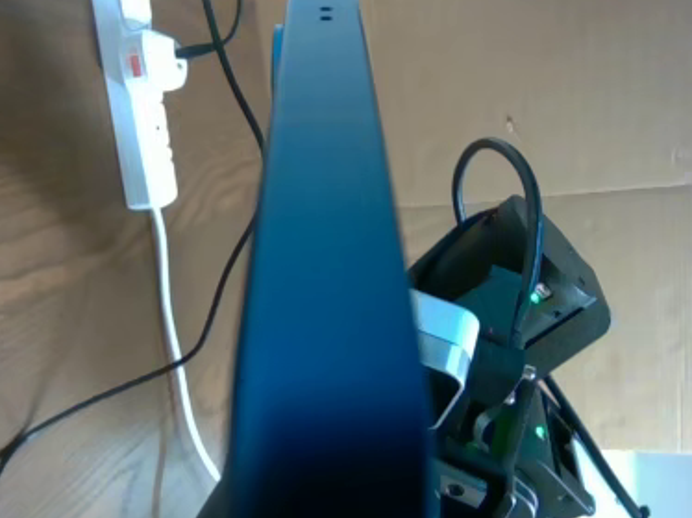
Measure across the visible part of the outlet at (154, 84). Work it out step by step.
Physical size ~ 6.6 cm
Edges: (108, 93), (183, 80)
Size in pixels = sqrt((183 - 108)**2 + (93 - 80)**2) = 76 px
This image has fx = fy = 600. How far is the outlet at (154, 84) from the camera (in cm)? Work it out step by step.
Distance from the camera = focal length * physical size / size in pixels = 600 * 6.6 / 76 = 52.1 cm
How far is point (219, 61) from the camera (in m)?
0.78
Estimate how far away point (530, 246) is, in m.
0.23
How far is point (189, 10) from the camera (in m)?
0.70
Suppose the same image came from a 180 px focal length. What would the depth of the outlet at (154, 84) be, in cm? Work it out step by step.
Distance from the camera = focal length * physical size / size in pixels = 180 * 6.6 / 76 = 15.6 cm
